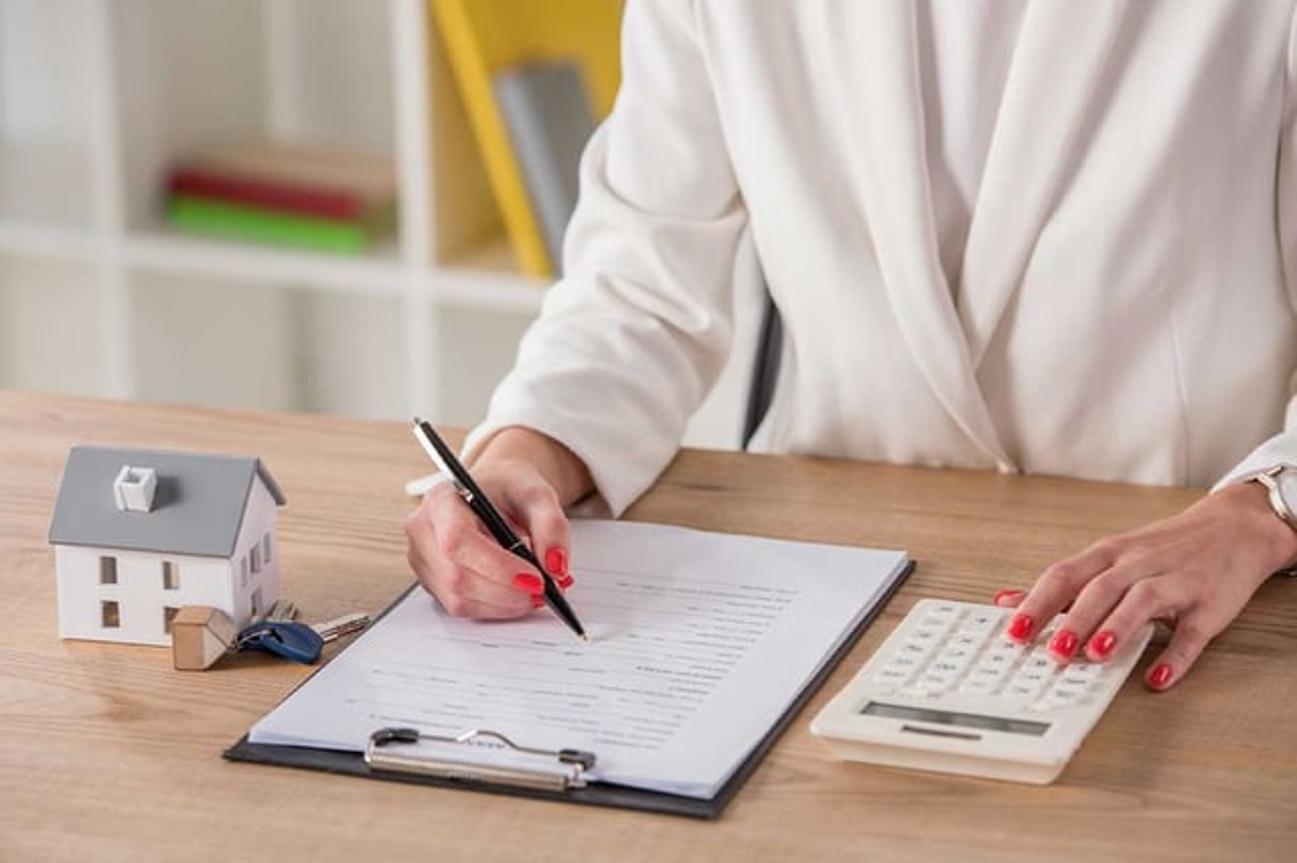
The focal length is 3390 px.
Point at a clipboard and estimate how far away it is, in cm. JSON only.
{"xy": [546, 760], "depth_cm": 162.2}
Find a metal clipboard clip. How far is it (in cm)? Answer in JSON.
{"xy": [477, 758], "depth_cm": 162.7}
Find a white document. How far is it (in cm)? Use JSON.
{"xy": [633, 673], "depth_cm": 172.6}
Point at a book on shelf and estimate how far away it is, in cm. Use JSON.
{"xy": [284, 197], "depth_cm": 348.5}
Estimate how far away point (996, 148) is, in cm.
208.0
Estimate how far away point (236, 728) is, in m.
1.686
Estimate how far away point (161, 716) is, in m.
1.701
